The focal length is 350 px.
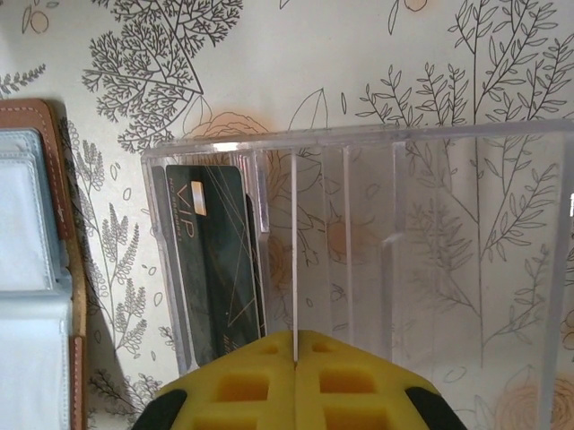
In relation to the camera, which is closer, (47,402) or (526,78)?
(526,78)

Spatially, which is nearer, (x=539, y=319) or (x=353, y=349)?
(x=353, y=349)

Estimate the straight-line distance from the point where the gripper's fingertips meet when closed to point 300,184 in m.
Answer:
0.065

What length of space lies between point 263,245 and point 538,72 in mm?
120

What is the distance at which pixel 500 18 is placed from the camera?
12.1 cm

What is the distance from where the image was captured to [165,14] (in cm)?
12.9

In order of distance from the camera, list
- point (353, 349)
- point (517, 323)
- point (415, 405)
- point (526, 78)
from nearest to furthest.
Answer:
point (415, 405) → point (353, 349) → point (526, 78) → point (517, 323)

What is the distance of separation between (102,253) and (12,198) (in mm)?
39

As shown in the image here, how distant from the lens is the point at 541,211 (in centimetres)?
13.4

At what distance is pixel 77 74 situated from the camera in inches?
5.36

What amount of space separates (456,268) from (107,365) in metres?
0.164

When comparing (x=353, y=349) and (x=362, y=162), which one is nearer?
(x=353, y=349)

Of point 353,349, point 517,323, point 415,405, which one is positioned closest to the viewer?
point 415,405

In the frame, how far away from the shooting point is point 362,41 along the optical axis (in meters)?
0.126

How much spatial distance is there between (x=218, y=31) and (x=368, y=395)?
0.416 feet

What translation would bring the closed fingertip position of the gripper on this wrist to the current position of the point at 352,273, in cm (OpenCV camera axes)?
(2.5, -1.1, 5.2)

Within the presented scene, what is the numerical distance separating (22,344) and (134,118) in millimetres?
110

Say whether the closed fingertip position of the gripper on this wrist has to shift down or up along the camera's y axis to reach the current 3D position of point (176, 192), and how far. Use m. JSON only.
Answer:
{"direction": "up", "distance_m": 0.042}

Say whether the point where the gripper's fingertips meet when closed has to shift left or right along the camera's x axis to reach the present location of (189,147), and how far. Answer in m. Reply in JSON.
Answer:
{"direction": "left", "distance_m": 0.041}

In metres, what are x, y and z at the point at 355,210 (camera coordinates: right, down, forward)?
(0.026, -0.002, 0.139)

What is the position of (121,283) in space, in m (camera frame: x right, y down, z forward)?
(-0.075, 0.031, 0.155)

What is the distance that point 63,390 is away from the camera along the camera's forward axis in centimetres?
14.9

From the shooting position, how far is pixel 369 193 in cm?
13.7

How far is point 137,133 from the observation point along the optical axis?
0.139m

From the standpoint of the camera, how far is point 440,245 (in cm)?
13.9

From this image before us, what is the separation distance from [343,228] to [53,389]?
5.63 inches

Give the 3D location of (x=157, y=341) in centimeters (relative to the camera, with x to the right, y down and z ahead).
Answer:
(-6.1, 5.8, 16.0)
